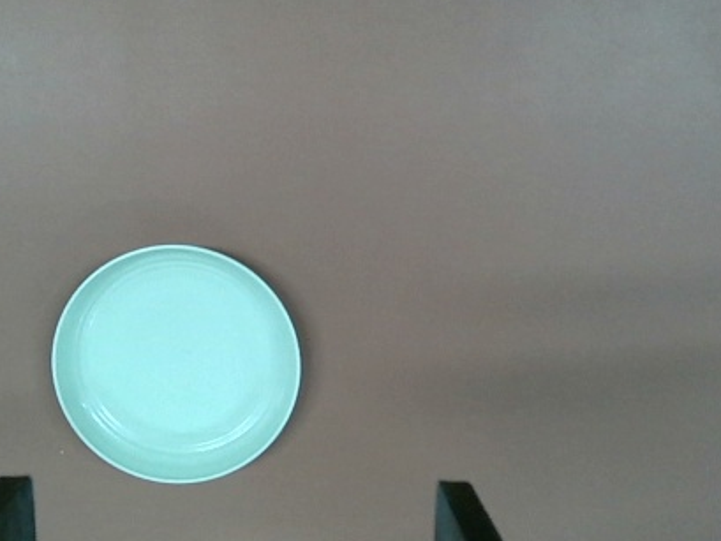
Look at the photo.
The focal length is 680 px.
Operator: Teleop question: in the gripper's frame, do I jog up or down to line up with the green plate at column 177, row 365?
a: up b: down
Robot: b
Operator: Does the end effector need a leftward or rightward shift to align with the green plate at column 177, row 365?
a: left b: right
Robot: a
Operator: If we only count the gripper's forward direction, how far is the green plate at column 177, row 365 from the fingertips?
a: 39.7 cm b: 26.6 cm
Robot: a
